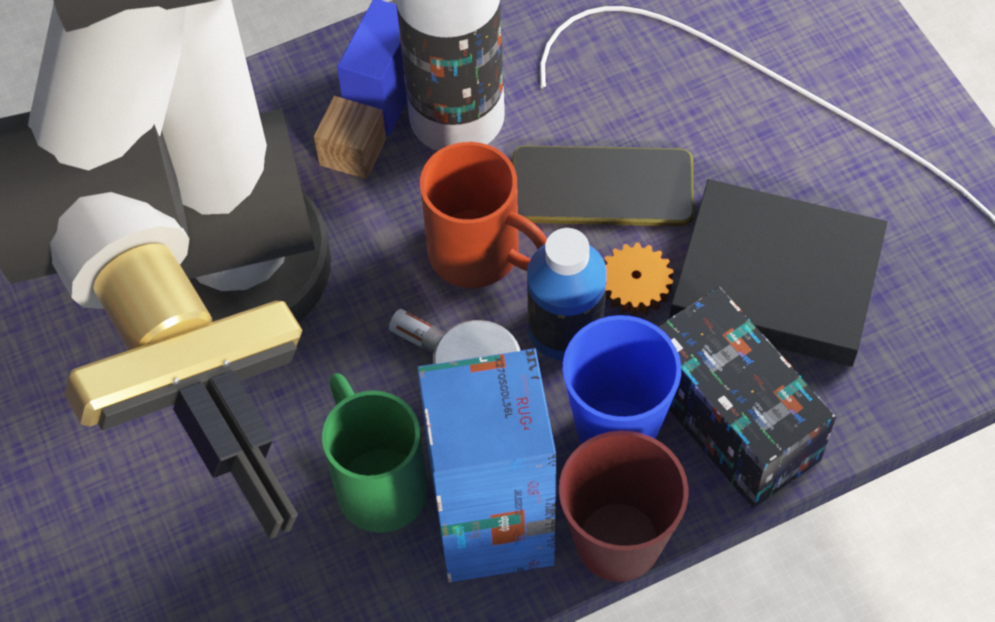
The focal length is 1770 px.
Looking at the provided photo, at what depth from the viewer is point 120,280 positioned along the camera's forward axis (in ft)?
3.499

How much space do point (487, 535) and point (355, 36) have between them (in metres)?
0.422

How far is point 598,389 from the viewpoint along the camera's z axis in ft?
4.157

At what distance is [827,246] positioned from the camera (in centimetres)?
131.6

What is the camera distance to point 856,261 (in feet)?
4.296

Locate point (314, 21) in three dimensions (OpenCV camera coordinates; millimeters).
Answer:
(-275, -435, 2651)

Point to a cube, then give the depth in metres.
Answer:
(350,137), 1.356 metres

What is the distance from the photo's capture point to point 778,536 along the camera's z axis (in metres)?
2.242

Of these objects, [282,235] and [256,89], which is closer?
[282,235]

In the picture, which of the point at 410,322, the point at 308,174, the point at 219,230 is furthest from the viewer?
the point at 308,174

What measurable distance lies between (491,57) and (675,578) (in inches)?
42.21

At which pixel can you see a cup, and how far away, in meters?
(622, 502), 1.243 meters

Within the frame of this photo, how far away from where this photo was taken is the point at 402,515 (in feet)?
4.024

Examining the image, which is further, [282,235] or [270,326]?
[282,235]

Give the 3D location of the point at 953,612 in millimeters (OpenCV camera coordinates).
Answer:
(565, 373, 2188)

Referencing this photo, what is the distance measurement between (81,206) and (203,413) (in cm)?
15.0

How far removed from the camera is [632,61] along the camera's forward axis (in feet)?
4.705

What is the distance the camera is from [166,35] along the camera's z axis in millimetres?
1042

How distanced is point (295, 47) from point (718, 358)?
465 millimetres
